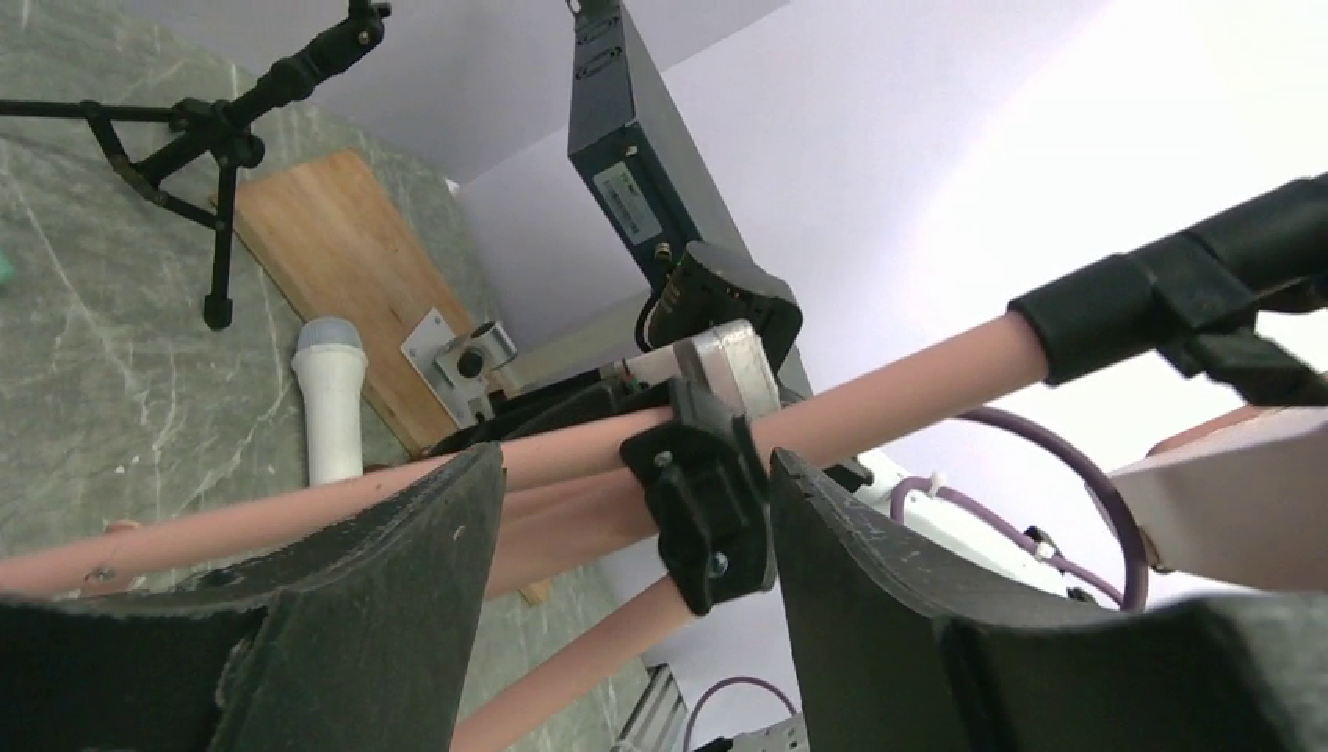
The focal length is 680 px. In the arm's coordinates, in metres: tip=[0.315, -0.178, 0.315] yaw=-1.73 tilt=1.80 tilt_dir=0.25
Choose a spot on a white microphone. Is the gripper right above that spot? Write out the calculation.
White microphone: at (329, 361)
Spot straight below the gripper: left of the image
Gap right in the image ≈ -0.019 m (as if seen from straight overhead; perspective puts the point's pixel right of the landing spot)
Gap up in the image ≈ 0.309 m
Image right, in the arm's axes = (cos(yaw), sin(yaw)) = (cos(-1.73), sin(-1.73)) = (-0.159, -0.987)
Image up, in the arm's axes = (-sin(yaw), cos(yaw)) = (0.987, -0.159)
Move = gap right · image right + gap up · image up = -0.019 · (-0.159, -0.987) + 0.309 · (0.987, -0.159) = (0.308, -0.030) m
Target = tip + move = (0.315, -0.178) + (0.308, -0.030) = (0.623, -0.208) m
Distance to move = √(0.308² + (-0.030)²) = 0.309 m
Lined up (within 0.02 m)? 0.309 ≥ 0.02, so no
